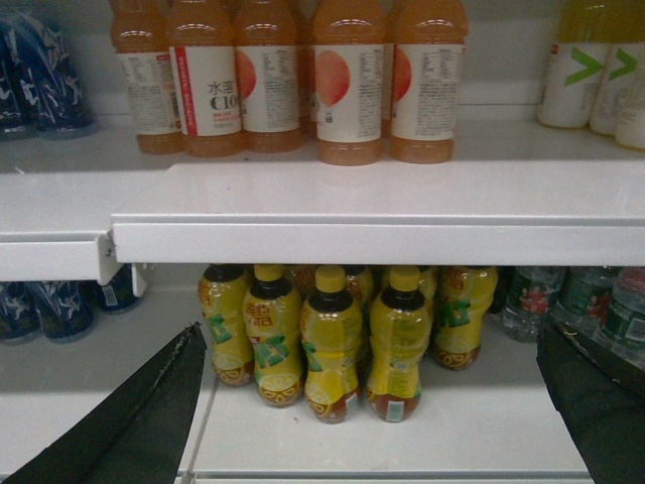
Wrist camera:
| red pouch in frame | no |
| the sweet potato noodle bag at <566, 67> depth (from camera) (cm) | no sweet potato noodle bag in this image |
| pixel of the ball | not in frame |
| pixel of the yellow tea bottles | <333, 343> |
